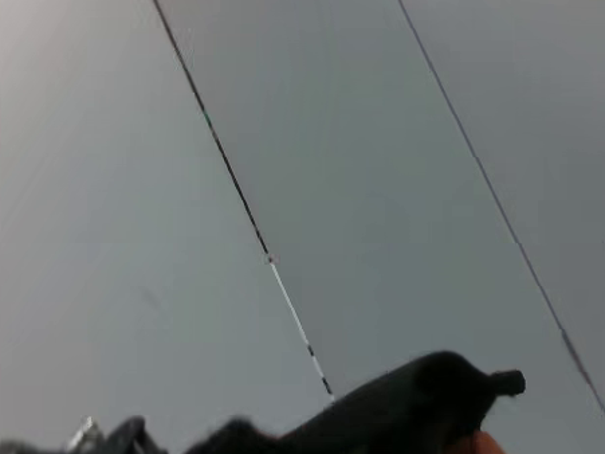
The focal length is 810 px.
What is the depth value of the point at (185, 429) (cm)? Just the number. 90
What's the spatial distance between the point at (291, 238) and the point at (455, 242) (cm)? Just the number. 25
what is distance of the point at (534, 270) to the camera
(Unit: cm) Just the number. 67
